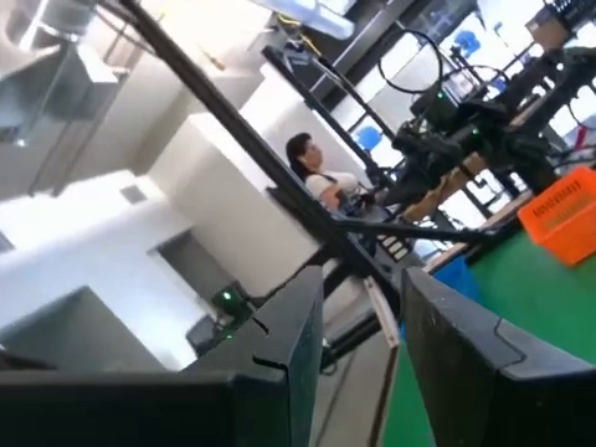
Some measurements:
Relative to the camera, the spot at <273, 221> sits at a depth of 408.5 centimeters.
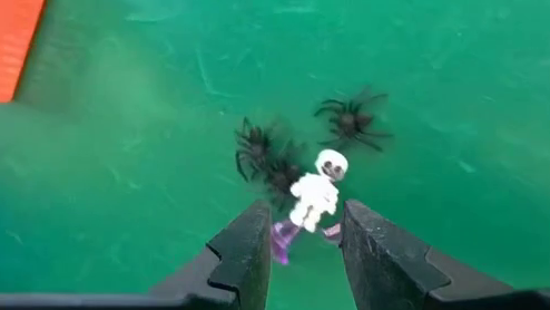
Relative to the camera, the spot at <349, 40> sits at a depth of 16.1 centimeters.
